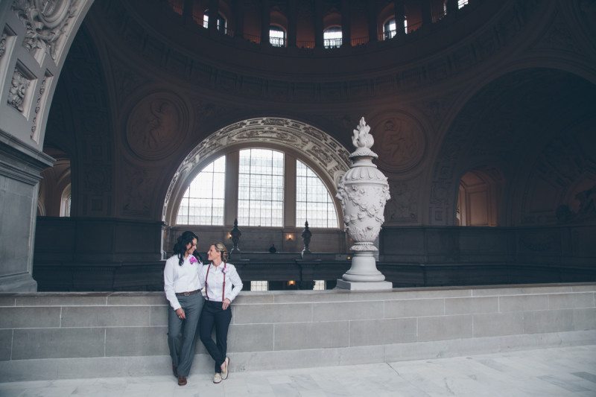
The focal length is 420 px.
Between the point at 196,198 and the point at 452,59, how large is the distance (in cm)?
1500

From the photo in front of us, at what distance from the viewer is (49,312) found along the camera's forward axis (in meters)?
5.09

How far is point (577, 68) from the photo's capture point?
11.6 metres

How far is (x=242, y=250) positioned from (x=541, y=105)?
15.9m

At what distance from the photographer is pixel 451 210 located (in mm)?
17766

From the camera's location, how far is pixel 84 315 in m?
5.18

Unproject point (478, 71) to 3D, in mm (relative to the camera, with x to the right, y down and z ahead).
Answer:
(6662, -4670, 15312)

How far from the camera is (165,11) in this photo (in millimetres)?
15633

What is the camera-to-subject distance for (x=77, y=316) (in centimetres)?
516

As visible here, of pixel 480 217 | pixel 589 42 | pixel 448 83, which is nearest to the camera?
pixel 589 42

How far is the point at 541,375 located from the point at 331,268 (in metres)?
14.0

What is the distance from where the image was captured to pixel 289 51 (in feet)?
60.7

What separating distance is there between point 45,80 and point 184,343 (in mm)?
4928

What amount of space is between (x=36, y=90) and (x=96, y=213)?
8.95 metres

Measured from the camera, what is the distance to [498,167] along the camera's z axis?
725 inches

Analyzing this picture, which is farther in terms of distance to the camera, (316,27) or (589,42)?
(316,27)

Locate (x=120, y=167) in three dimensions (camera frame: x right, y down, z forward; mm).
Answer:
(-6441, -1107, 15055)

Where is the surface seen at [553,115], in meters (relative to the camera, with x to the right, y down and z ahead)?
(9.84, -3.22, 16.02)

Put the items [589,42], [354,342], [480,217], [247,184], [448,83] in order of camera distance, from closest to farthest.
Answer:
1. [354,342]
2. [589,42]
3. [448,83]
4. [480,217]
5. [247,184]

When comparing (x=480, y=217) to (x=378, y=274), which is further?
(x=480, y=217)

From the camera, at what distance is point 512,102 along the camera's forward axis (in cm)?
1574

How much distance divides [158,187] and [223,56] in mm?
6089

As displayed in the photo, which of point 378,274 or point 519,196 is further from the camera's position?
point 519,196
